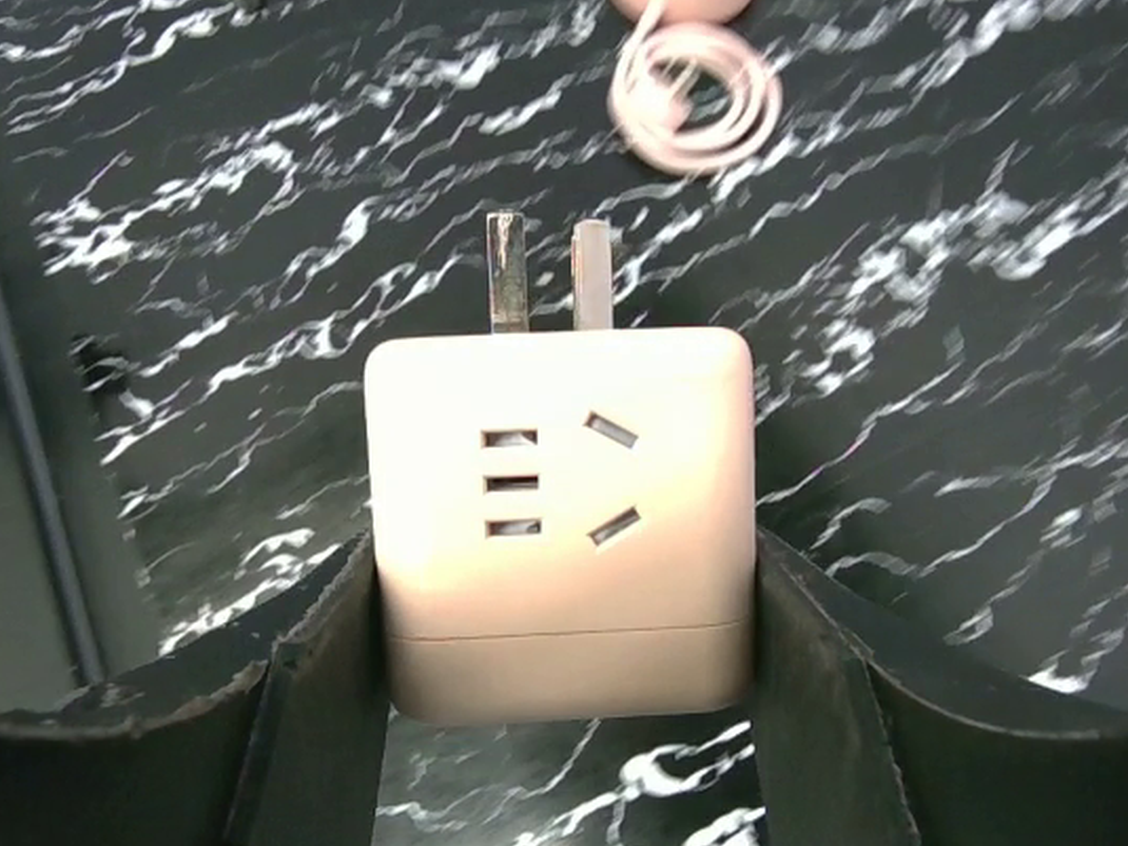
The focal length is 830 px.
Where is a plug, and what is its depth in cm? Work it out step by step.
Pixel: (564, 475)
Edge pixels: (372, 474), (752, 457)
Apparent span = sqrt((752 - 372)^2 + (474 - 457)^2) = 380 px
True span: about 5.4 cm
Depth = focal length * true span / apparent span = 830 * 5.4 / 380 = 11.8 cm
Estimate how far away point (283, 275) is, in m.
0.48
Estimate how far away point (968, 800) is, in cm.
6.1
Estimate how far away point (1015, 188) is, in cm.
47.9
